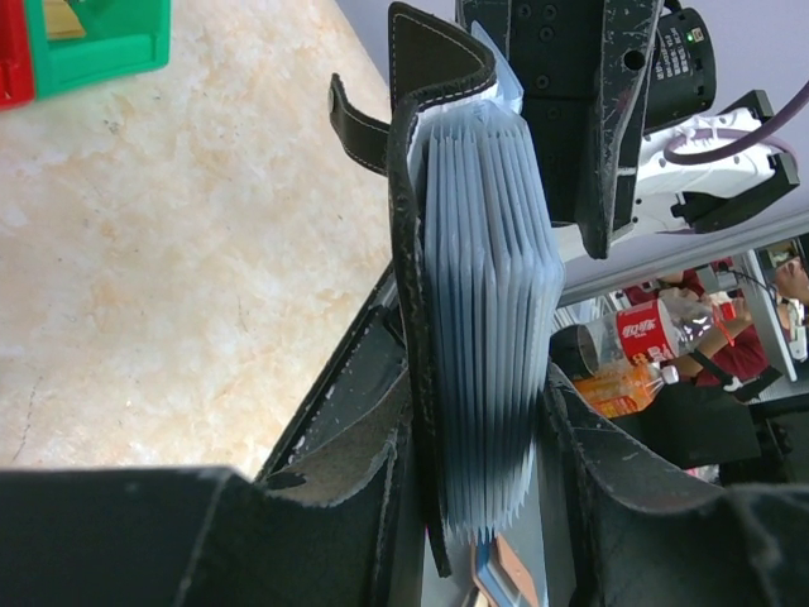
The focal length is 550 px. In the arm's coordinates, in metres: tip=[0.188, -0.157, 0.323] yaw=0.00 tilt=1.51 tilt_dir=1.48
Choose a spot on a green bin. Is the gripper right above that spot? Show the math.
Green bin: pixel (120, 49)
Where the gripper would land: (17, 519)
Error right in the picture ~ -0.081 m (measured parallel to the ground, though from here the point appears right of the landing spot)
Error up in the picture ~ 0.305 m
Picture right, in the arm's axes = (cos(yaw), sin(yaw)) = (cos(0.00), sin(0.00)) = (1.000, 0.000)
Picture up, in the arm's axes = (-sin(yaw), cos(yaw)) = (0.000, 1.000)
Move = error right * picture right + error up * picture up = -0.081 * (1.000, 0.000) + 0.305 * (0.000, 1.000) = (-0.081, 0.305) m
New position = tip + move = (0.188, -0.157) + (-0.081, 0.305) = (0.107, 0.148) m
Length of the move = sqrt((-0.081)**2 + 0.305**2) = 0.316 m
Lined up (within 0.02 m)? 0.316 >= 0.02, so no
